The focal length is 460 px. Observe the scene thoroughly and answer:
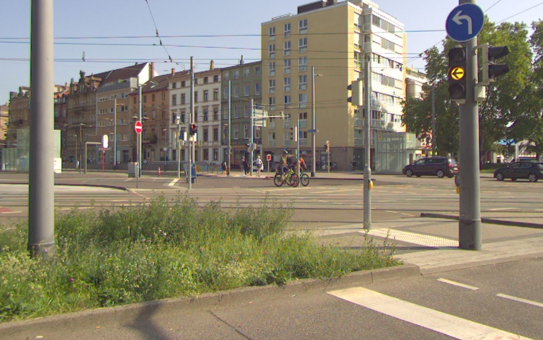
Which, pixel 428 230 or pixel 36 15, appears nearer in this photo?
pixel 36 15

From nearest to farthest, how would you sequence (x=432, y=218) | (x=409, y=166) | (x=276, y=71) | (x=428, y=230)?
(x=428, y=230), (x=432, y=218), (x=409, y=166), (x=276, y=71)

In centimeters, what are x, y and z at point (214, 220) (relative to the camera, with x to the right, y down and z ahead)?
(-84, 70, 678)

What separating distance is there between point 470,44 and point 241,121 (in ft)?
232

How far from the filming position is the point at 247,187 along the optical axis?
70.9 ft

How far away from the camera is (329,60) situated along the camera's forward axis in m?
66.7

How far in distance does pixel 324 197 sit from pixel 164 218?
10471 millimetres

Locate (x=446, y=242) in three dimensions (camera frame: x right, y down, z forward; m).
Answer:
(2.92, 1.15, 8.02)

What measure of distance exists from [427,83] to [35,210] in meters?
65.5

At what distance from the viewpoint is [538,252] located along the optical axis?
7.42 metres

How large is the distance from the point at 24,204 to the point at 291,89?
220ft

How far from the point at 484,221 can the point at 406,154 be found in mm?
40809

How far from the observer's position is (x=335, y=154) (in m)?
66.7

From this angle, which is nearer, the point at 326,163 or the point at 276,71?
the point at 326,163

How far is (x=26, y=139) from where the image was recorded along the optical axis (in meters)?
5.32

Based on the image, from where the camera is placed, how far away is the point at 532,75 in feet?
199

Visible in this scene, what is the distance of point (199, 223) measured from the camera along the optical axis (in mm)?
6783

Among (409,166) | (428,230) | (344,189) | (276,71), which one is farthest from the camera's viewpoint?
(276,71)

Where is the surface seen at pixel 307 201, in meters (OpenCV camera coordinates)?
(1.13, 0.96, 14.78)

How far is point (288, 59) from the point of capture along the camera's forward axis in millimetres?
71213

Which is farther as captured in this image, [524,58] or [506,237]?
[524,58]

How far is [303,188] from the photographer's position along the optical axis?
21469mm

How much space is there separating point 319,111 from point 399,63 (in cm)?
1853
